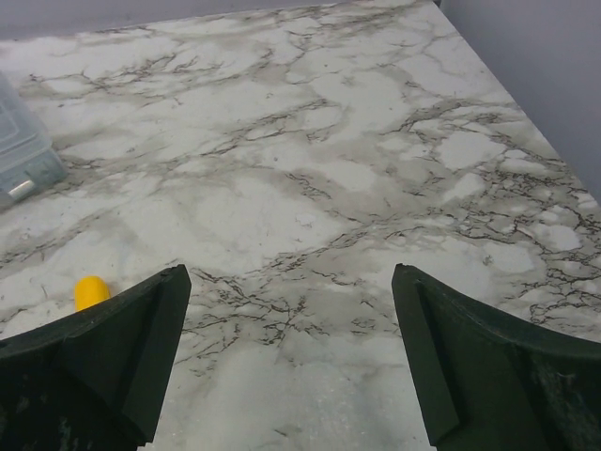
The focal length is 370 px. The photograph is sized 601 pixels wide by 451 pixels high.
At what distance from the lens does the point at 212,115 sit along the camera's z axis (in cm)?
33.2

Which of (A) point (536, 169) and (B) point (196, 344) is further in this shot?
(A) point (536, 169)

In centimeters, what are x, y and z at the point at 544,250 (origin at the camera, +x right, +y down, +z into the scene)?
(16.3, 1.5, 24.7)

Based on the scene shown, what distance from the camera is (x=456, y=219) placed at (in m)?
0.263

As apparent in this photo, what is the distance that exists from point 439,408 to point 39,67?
475 mm

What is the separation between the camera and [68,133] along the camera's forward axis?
32.1cm

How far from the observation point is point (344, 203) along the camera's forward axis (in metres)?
0.272

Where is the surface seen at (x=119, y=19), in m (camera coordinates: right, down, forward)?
(-0.217, -0.247, 0.430)

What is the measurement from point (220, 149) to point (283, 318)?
0.157 m

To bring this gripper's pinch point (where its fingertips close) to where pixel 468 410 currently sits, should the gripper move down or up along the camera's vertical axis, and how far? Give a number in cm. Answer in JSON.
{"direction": "down", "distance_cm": 2.2}

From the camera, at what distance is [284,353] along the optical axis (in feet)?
0.695

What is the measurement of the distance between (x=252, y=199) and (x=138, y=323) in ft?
0.581

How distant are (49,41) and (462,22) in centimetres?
47.7

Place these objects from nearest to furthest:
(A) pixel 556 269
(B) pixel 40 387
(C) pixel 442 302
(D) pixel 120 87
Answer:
(B) pixel 40 387
(C) pixel 442 302
(A) pixel 556 269
(D) pixel 120 87

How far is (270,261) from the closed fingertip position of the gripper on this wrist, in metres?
0.098

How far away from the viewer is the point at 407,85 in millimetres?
352

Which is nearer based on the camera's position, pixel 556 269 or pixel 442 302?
pixel 442 302

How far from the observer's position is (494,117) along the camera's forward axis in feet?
1.064

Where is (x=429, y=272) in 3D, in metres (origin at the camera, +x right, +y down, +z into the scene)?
(0.082, 0.029, 0.239)

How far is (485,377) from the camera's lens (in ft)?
0.247

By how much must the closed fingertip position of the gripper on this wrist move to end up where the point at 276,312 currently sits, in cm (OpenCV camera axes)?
(-1.1, 3.2, 7.7)

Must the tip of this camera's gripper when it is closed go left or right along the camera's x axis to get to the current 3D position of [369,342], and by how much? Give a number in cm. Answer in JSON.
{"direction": "right", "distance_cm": 4.4}

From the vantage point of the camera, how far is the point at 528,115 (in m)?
0.350

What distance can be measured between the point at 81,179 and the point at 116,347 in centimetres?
24.5

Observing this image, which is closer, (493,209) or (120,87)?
(493,209)

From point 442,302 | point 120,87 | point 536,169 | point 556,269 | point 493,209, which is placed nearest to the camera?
point 442,302
